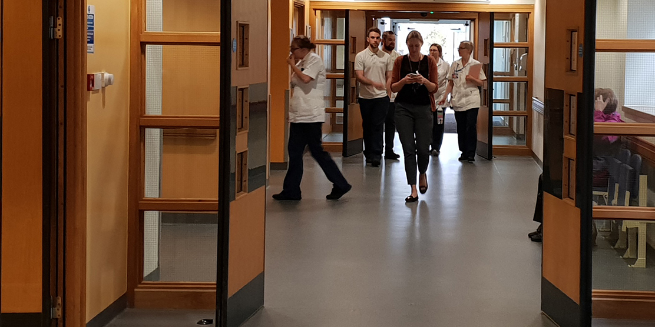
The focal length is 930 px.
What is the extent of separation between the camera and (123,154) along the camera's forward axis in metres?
5.97

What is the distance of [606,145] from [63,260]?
3442 millimetres

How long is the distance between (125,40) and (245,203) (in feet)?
4.21

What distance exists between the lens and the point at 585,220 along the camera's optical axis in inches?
202

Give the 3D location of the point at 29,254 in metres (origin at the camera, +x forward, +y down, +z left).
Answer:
(5.33, 0.50, 1.64)

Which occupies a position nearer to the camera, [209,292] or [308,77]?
[209,292]

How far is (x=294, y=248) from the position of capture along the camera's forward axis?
7.75 m

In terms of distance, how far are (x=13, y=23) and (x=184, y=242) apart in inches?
71.7

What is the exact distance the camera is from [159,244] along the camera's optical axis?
20.5 ft

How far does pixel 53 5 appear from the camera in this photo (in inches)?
200

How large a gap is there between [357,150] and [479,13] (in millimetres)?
2933

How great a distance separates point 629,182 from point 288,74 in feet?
24.2

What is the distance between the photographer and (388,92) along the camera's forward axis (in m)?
11.4

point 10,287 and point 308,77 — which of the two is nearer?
point 10,287

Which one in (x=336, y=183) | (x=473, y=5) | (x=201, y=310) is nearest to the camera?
(x=201, y=310)

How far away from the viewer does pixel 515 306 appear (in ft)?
19.7

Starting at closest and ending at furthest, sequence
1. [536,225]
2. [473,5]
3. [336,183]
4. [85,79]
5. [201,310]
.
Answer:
[85,79]
[201,310]
[536,225]
[336,183]
[473,5]

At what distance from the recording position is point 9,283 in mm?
5316

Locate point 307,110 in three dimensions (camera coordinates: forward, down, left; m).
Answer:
(9.74, -0.56, 0.20)

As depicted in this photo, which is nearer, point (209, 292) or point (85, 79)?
point (85, 79)

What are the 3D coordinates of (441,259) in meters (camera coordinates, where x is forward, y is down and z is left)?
(7.35, 0.76, -0.91)

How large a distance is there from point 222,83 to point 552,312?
2.46 metres

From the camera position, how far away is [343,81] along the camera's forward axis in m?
14.7
